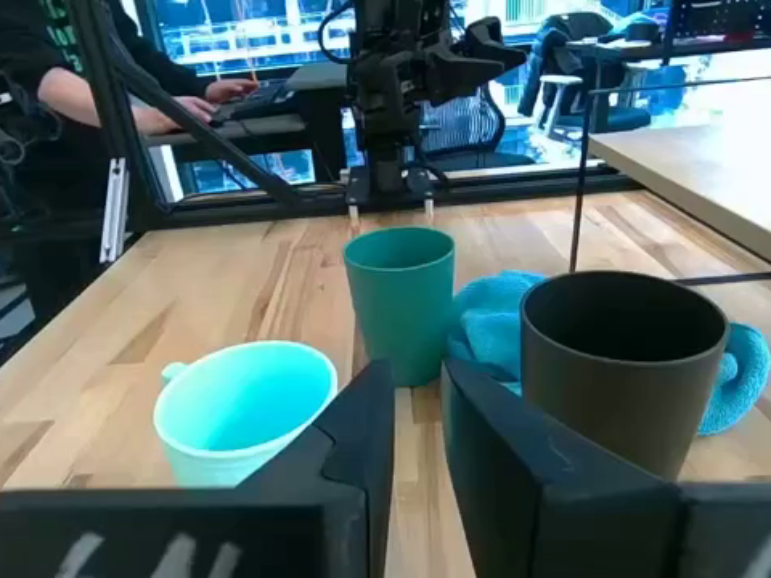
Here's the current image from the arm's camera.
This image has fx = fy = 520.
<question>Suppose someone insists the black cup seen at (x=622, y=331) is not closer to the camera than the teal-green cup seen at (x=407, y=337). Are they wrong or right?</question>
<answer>Wrong</answer>
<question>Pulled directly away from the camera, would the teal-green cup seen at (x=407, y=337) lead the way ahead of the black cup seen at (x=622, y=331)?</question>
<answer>Yes</answer>
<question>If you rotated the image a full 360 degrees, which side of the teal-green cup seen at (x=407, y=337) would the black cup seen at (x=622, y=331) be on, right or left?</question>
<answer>Right</answer>
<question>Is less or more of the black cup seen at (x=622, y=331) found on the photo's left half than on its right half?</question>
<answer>Less</answer>
